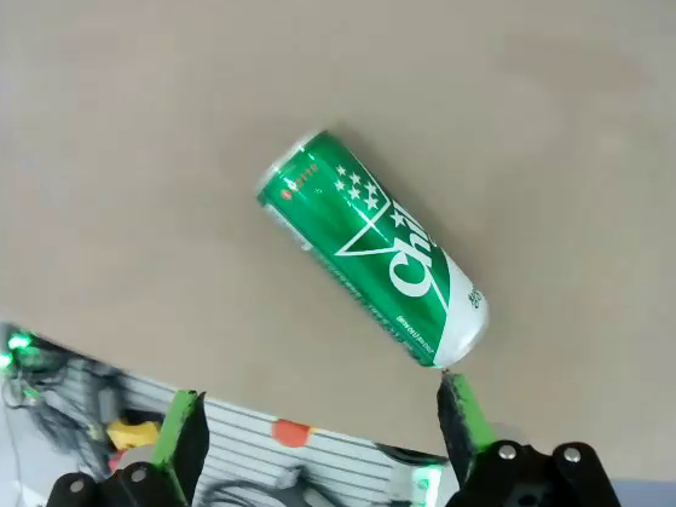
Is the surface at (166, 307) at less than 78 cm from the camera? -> yes
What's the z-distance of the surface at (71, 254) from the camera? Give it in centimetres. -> Depth: 32.3 cm.
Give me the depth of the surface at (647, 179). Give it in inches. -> It's 7.6 in away.
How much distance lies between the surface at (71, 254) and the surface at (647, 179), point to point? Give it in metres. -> Best guess: 0.416 m.
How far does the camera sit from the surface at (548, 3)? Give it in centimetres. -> It's roughly 17.4 cm from the lens.
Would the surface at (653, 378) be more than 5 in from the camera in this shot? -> yes
